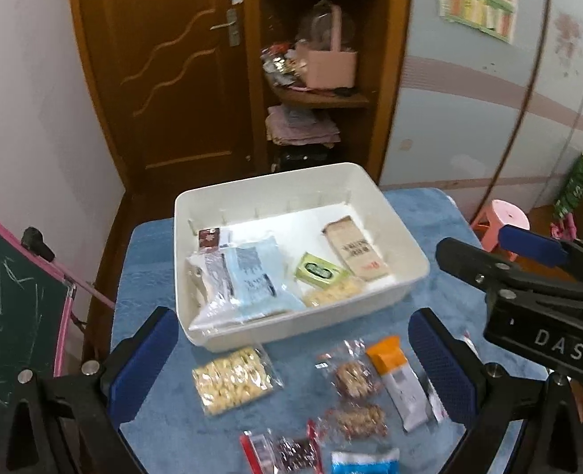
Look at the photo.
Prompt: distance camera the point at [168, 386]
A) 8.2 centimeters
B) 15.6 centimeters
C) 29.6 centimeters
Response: C) 29.6 centimeters

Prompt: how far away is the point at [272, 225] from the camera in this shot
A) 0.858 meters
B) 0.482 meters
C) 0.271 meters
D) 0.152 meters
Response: B) 0.482 meters

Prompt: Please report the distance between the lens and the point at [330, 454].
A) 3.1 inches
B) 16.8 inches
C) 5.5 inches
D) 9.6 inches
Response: D) 9.6 inches

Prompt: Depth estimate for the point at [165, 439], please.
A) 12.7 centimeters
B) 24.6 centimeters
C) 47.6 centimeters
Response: B) 24.6 centimeters

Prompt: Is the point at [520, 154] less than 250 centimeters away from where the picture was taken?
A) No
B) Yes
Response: B) Yes

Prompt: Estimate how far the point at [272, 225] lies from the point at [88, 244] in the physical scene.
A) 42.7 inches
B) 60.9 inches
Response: A) 42.7 inches

